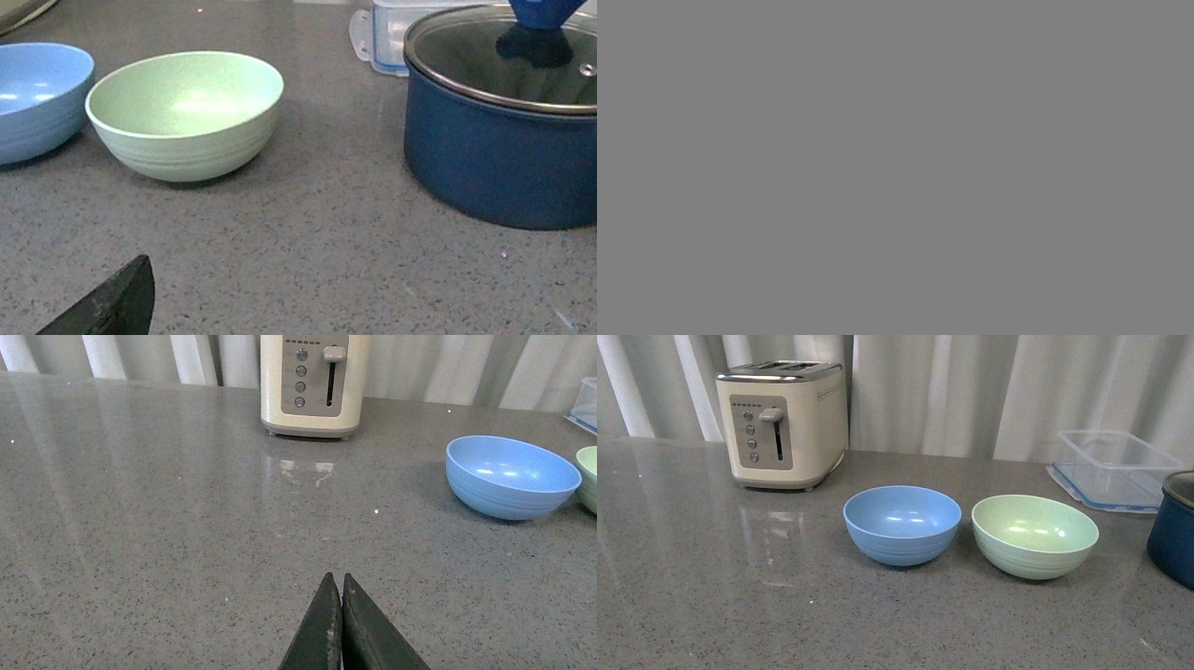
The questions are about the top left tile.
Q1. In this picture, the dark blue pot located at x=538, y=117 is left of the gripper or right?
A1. right

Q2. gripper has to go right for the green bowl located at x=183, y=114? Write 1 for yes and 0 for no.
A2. 0

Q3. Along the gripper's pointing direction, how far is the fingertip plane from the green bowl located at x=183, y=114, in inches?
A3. 12.6

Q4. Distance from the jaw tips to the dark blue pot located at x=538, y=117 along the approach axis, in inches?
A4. 7.5

